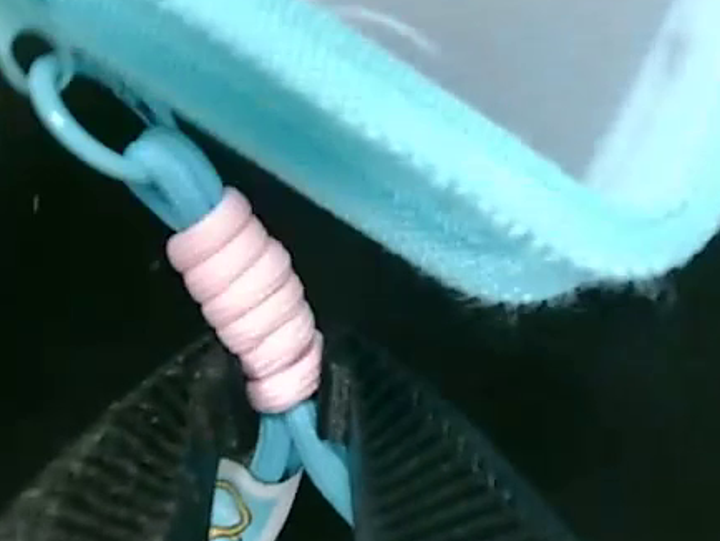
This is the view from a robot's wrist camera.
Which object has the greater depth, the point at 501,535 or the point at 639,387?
The point at 639,387.

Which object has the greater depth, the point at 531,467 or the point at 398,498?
The point at 531,467.

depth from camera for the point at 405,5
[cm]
Approximately 16.1 cm.

